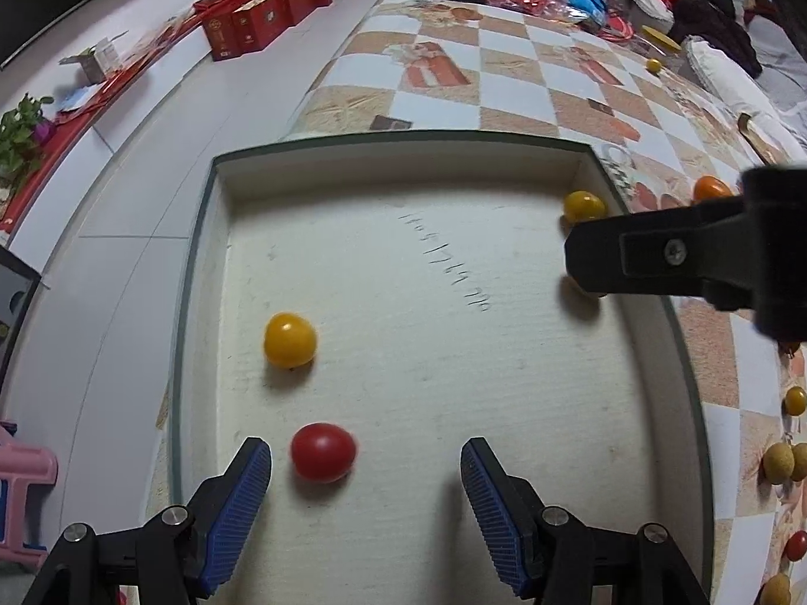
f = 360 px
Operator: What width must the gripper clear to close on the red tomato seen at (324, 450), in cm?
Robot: Around 2.3 centimetres, I'd say.
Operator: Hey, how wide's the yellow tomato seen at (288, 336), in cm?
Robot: 2.0 centimetres or so.
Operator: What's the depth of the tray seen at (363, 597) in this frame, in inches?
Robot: Depth: 4.7 inches.
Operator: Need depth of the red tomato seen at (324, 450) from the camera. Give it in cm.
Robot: Depth: 12.1 centimetres.
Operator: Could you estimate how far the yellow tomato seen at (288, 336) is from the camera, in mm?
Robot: Roughly 135 millimetres from the viewpoint.
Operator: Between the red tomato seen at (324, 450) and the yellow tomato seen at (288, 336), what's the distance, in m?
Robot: The distance is about 0.045 metres.
